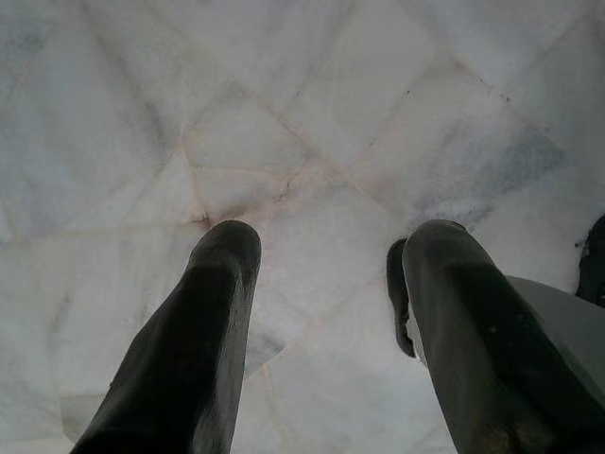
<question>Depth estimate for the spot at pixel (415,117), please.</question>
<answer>0.60 meters</answer>
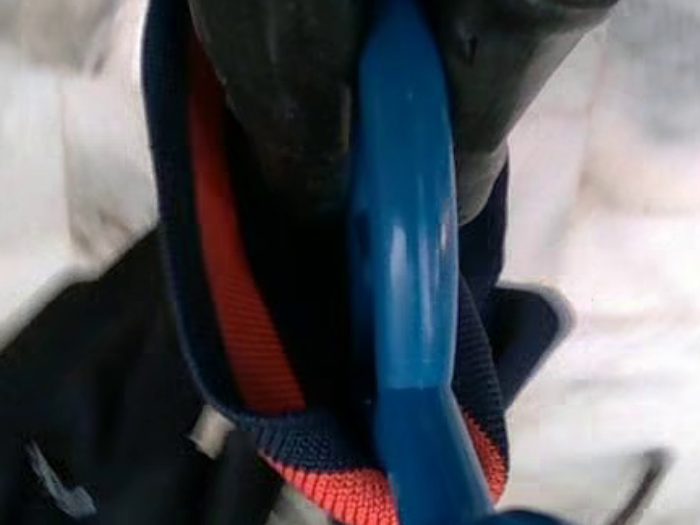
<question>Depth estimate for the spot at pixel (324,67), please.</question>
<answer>0.06 meters</answer>
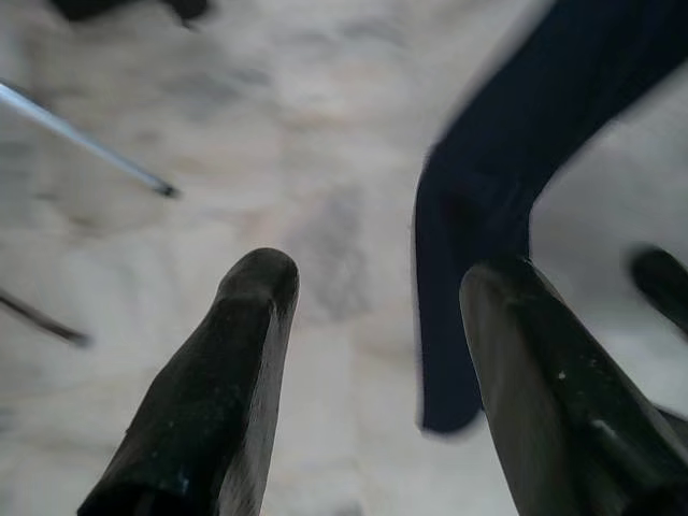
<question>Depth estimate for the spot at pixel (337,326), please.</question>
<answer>0.76 meters</answer>
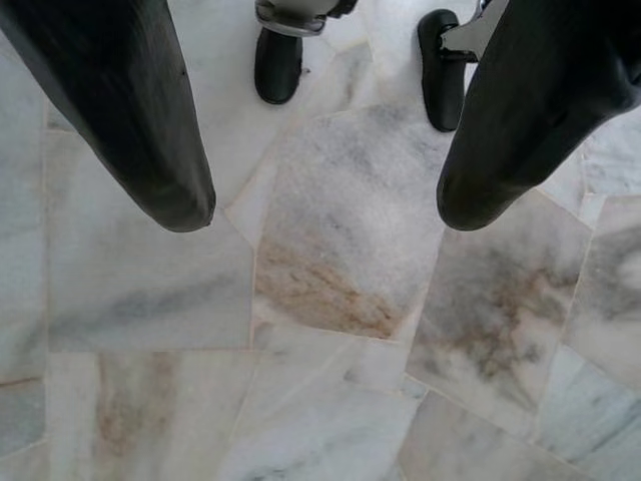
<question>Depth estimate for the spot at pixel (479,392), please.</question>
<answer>0.77 meters</answer>
